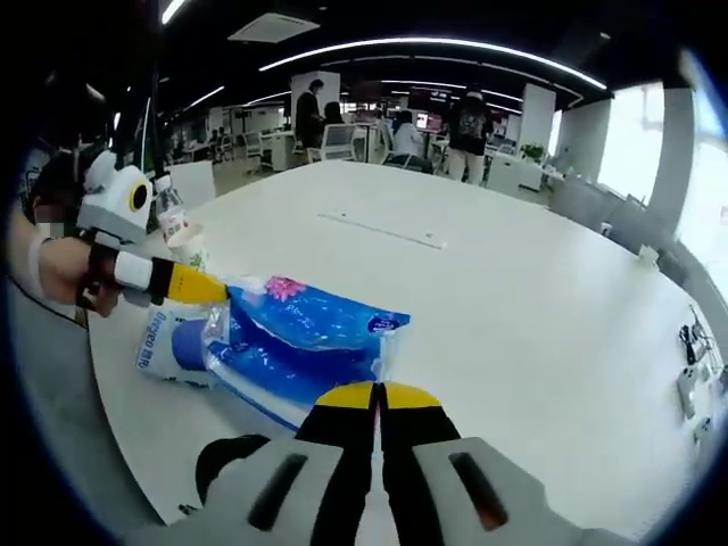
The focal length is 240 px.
| lens-to-blue packet near 302,341 distance (mm) | 139 |
| greater camera distance (pixel 437,292, pixel 220,107) | pixel 220,107 |
| camera-to-pixel 182,182 distance (mm) | 1408 |
| the tabletop near 512,296 range from camera (mm) | 334 |
